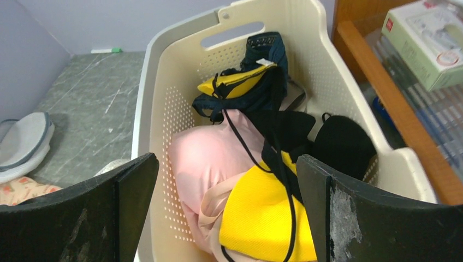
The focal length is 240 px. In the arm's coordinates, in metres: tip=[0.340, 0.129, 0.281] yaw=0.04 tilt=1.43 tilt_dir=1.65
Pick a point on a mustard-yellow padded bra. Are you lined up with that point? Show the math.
Mustard-yellow padded bra: pixel (267, 224)
Where the gripper would land if lowered vertically: (266, 217)
Gap right in the picture ≈ 0.001 m
Gap up in the picture ≈ -0.007 m
Picture right, in the arm's axes = (cos(yaw), sin(yaw)) = (cos(0.04), sin(0.04)) = (0.999, 0.040)
Picture up, in the arm's axes = (-sin(yaw), cos(yaw)) = (-0.040, 0.999)
Move = gap right × picture right + gap up × picture up = 0.001 × (0.999, 0.040) + (-0.007) × (-0.040, 0.999) = (0.001, -0.007) m
Goal = tip + move = (0.340, 0.129) + (0.001, -0.007) = (0.341, 0.122) m
Length of the move = √(0.001² + (-0.007)²) = 0.007 m
Lined up (within 0.02 m)? 0.007 < 0.02, so yes
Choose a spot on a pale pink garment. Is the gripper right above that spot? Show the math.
Pale pink garment: pixel (202, 158)
Where the gripper would land if lowered vertically: (266, 217)
Gap right in the picture ≈ -0.074 m
Gap up in the picture ≈ 0.071 m
Picture right, in the arm's axes = (cos(yaw), sin(yaw)) = (cos(0.04), sin(0.04)) = (0.999, 0.040)
Picture up, in the arm's axes = (-sin(yaw), cos(yaw)) = (-0.040, 0.999)
Move = gap right × picture right + gap up × picture up = -0.074 × (0.999, 0.040) + 0.071 × (-0.040, 0.999) = (-0.077, 0.068) m
Goal = tip + move = (0.340, 0.129) + (-0.077, 0.068) = (0.263, 0.197) m
Length of the move = √((-0.077)² + 0.068²) = 0.103 m
Lined up (within 0.02 m)? 0.103 ≥ 0.02, so no
